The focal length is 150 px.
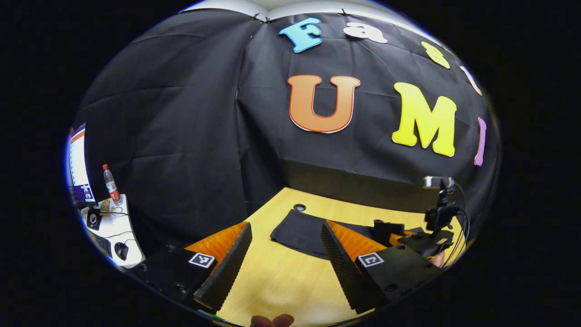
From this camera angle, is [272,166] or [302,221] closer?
[302,221]

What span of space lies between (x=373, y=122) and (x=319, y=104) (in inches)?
9.06

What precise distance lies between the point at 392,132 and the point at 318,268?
1.873ft

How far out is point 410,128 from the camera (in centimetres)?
39.3

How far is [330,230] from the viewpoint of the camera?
0.388 feet

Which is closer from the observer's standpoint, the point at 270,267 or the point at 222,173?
the point at 270,267

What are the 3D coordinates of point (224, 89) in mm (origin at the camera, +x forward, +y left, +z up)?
(561, 314, 424)

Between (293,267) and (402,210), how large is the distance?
573 mm

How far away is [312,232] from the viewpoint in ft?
1.385

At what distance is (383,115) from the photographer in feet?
1.427

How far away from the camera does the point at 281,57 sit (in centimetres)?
52.5

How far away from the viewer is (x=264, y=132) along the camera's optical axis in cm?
64.9

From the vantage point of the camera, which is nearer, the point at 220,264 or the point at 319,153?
the point at 220,264

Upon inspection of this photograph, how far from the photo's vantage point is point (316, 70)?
48.9 centimetres

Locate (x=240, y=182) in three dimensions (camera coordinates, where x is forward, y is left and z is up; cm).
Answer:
(74.5, 26.3, -9.5)

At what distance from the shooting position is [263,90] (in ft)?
1.930

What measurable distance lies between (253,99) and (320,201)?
0.624 m
